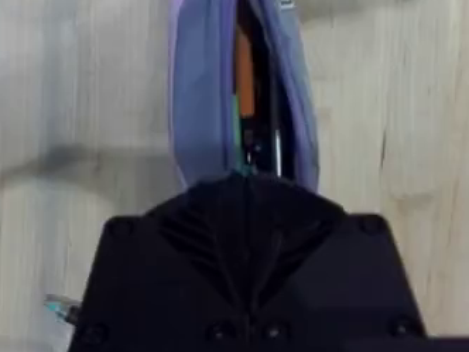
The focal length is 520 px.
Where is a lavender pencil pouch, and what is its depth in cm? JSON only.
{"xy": [243, 127], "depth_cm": 28.8}
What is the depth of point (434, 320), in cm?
41.5
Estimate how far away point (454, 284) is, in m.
0.417
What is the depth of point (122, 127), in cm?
35.7
